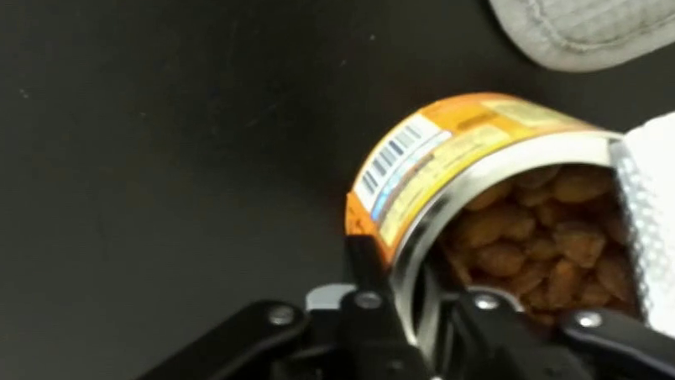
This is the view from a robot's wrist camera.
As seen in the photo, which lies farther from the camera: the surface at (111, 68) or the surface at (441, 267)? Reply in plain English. The surface at (111, 68) lies farther out.
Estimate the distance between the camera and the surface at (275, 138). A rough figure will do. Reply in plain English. Maybe 197 mm.
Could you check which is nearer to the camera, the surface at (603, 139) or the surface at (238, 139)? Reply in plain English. The closer one is the surface at (603, 139).
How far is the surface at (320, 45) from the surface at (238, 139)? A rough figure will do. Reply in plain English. Close to 38 mm.
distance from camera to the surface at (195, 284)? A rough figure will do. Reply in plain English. The surface at (195, 284) sits about 208 mm away.
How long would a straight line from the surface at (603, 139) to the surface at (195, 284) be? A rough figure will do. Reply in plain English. Close to 132 mm.
